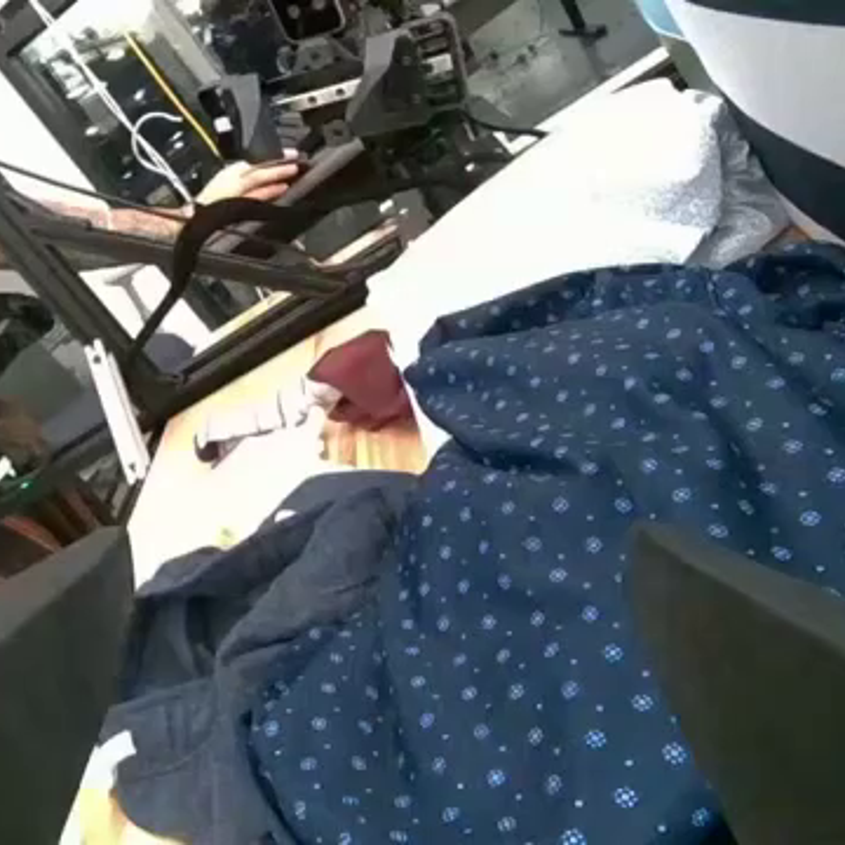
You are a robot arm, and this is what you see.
The navy dotted cloth located at <756, 402> - right of the hand or not?

yes

Report the distance the navy dotted cloth located at <756, 402> lies ahead of the fingertips along the gripper's heading. Roughly is fine. Answer in a sentence.

Only counting the approach direction, the navy dotted cloth located at <756, 402> is forward of the fingertip plane by 12 cm.

